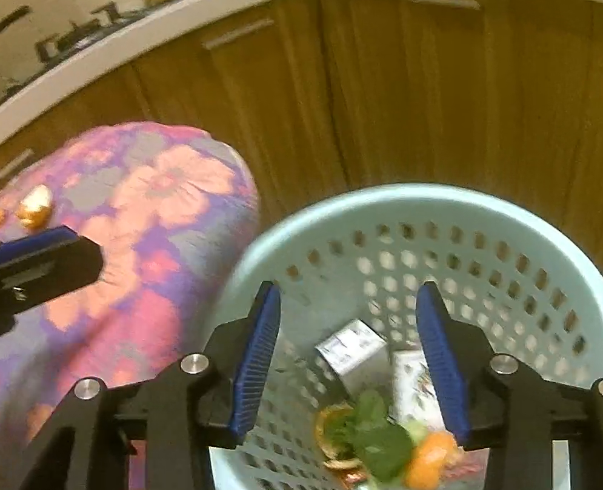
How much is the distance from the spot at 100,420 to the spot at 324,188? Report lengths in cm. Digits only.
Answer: 87.2
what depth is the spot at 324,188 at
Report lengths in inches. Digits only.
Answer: 36.0
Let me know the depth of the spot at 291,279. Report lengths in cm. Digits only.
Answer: 30.6
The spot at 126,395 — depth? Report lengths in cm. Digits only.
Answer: 7.8
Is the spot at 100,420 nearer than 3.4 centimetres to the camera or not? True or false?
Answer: false
